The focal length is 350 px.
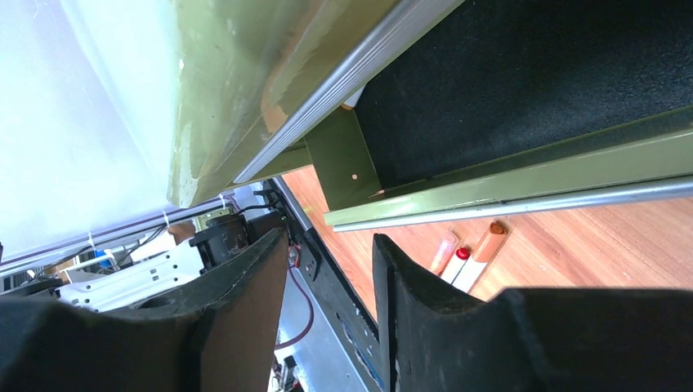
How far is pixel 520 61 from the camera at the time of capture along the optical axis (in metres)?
0.17

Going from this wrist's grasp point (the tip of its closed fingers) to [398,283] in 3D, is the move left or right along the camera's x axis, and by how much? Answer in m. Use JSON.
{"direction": "right", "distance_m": 0.019}

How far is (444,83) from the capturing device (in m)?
0.21

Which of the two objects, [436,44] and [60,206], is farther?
[60,206]

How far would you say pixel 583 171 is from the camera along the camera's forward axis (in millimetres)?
107

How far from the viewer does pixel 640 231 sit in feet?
0.54

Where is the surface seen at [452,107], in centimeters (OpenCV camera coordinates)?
(6.7, -5.3, 21.6)

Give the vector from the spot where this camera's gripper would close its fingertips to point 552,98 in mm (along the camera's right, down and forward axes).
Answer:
(106, -63, 16)

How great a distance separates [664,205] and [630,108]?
0.05 m

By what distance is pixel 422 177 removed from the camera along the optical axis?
0.845 feet

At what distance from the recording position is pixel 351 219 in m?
0.25

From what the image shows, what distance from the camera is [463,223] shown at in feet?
0.86

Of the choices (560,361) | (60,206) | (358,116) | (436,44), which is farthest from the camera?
(60,206)

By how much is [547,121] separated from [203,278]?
16.8 cm

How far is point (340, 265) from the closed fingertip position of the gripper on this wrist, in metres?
0.34

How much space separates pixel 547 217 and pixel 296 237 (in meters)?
0.42

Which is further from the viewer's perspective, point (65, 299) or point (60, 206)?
point (60, 206)

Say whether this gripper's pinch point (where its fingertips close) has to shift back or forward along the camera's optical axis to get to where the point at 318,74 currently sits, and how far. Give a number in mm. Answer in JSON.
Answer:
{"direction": "back", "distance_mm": 51}

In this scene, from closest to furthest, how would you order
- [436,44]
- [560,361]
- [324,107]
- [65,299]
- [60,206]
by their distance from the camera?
[560,361] < [324,107] < [436,44] < [65,299] < [60,206]

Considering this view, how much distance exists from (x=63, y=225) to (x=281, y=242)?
81.6 centimetres

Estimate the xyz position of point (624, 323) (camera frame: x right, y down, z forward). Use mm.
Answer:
(26, 12, 32)

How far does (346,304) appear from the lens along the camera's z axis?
0.50 m

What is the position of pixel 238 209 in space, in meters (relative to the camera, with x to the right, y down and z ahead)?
(-0.256, 0.038, 0.856)

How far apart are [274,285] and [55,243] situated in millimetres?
865

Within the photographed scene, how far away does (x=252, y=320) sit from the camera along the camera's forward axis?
3.66 inches

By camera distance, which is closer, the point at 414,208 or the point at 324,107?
the point at 324,107

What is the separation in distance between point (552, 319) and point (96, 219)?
0.91 meters
